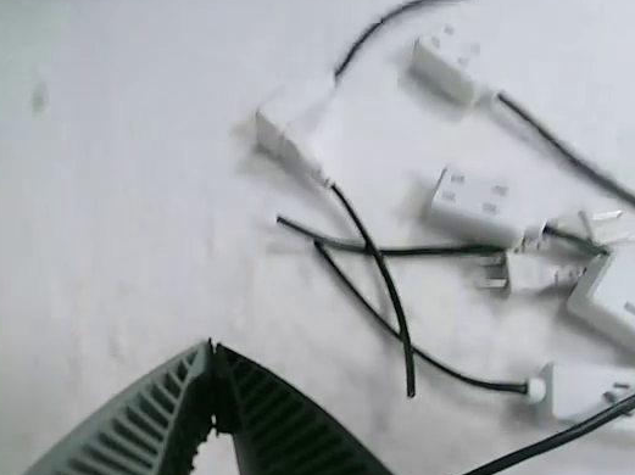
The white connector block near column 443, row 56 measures 0.042 meters across.
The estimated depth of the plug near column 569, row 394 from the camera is 0.241 meters.
